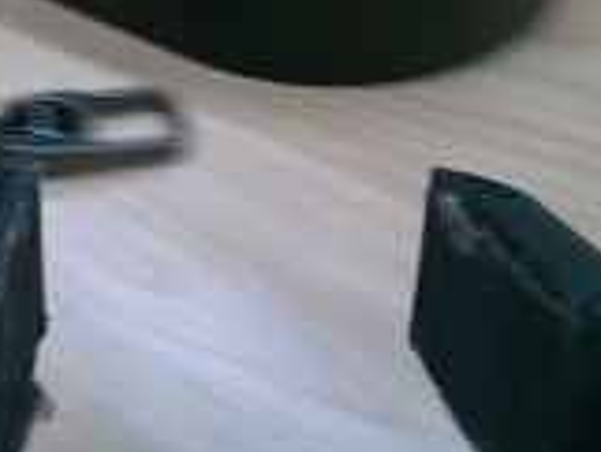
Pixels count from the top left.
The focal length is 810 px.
Pixel <289, 181>: more than 10 cm from the lens or not? -> Yes
Pixel <319, 69>: more than 30 cm from the lens or not? -> No
The tray at <349, 16>: more than 30 cm from the lens or not? -> No
